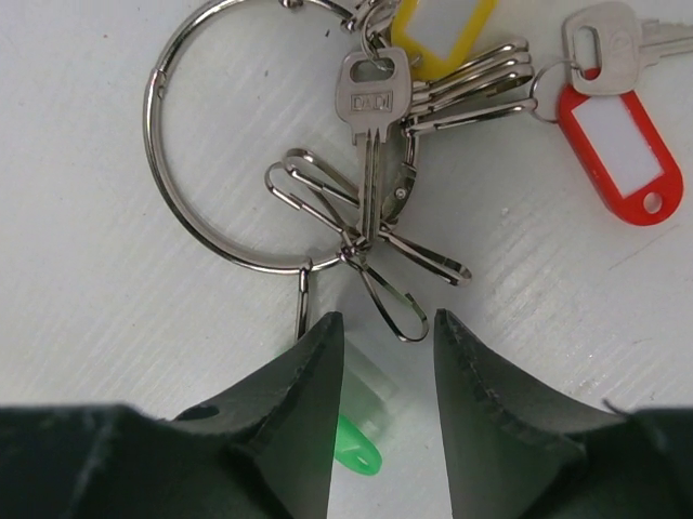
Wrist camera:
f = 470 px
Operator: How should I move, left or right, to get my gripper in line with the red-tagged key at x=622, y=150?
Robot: Right
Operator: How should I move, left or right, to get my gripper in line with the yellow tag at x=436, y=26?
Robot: Right
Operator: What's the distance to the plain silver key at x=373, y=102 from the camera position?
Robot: Approximately 134 millimetres
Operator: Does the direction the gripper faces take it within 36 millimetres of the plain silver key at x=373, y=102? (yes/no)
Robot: No
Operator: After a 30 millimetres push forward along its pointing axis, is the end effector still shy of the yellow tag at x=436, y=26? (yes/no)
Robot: Yes
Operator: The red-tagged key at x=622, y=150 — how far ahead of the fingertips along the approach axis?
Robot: Approximately 30 millimetres
